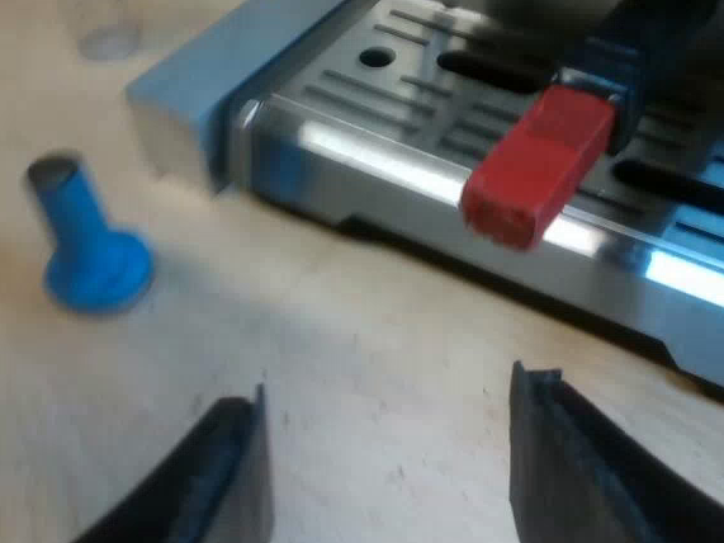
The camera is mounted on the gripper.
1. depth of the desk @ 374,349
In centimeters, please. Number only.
36
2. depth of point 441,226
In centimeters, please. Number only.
35
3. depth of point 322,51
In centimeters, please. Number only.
42
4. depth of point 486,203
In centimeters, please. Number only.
20
